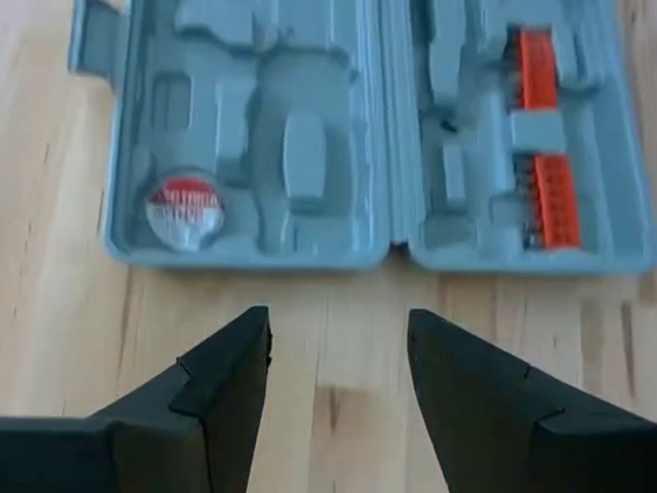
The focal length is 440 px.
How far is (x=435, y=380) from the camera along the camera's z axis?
3.53 inches

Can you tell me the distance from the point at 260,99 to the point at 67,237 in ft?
0.38

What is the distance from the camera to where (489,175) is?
0.23 meters

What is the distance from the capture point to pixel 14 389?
18.2cm

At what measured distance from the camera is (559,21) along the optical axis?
248mm

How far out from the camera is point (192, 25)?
0.22 metres

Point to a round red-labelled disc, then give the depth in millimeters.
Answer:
(184, 214), 204 millimeters

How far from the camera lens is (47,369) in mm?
186

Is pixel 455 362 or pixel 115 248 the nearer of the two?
pixel 455 362

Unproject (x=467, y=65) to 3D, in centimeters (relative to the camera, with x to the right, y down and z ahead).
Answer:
(7.5, -9.8, 24.6)

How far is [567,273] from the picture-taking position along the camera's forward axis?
21.5 centimetres

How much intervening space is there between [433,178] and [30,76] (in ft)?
0.70

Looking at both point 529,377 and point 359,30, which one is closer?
point 529,377

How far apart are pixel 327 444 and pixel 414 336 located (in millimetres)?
120

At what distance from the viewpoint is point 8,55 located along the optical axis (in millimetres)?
216

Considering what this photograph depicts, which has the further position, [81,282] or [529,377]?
[81,282]

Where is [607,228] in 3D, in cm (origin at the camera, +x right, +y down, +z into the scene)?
(13.9, -0.9, 23.2)

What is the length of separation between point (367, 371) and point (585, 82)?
191 millimetres
